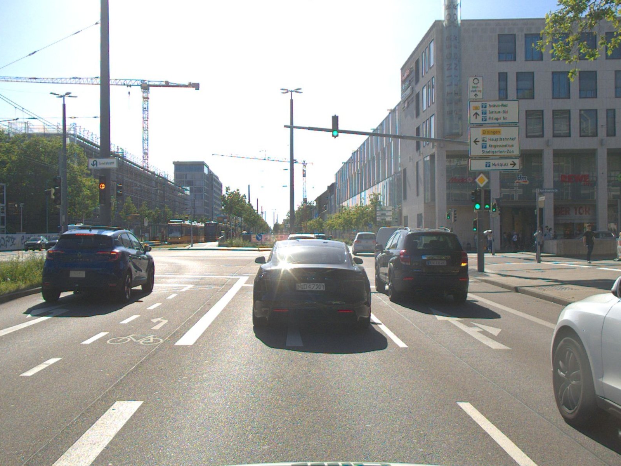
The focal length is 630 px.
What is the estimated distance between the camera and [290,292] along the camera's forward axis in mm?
9465

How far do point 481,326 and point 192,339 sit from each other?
5078mm

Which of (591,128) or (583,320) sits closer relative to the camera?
(583,320)

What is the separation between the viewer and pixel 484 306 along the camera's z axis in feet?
45.9

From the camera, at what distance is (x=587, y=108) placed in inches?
2369

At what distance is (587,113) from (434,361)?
59.7 metres

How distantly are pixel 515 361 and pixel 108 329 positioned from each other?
20.2ft

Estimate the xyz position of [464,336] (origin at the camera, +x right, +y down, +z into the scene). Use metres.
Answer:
(2.42, 1.56, 9.89)

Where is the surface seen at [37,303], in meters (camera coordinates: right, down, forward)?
(-5.80, 1.44, 13.30)

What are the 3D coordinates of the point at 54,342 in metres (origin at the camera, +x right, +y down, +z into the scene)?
(-3.58, 1.46, 8.77)

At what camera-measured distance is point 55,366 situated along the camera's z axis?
23.3 feet

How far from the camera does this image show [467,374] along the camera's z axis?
7095 millimetres

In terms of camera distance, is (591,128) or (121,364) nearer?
(121,364)

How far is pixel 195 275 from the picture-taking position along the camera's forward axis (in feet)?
73.1

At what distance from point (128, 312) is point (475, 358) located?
6.90 meters

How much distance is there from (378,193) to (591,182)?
82.4 feet

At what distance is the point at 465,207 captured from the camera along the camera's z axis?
66.4 metres

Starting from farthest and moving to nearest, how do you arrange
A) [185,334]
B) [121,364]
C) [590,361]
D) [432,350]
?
[185,334]
[432,350]
[121,364]
[590,361]

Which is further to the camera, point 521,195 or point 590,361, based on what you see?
point 521,195

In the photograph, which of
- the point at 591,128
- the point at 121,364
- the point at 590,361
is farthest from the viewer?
the point at 591,128

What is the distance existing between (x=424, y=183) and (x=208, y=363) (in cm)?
6050

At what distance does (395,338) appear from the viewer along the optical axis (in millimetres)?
9594

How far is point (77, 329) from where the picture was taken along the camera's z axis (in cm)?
998
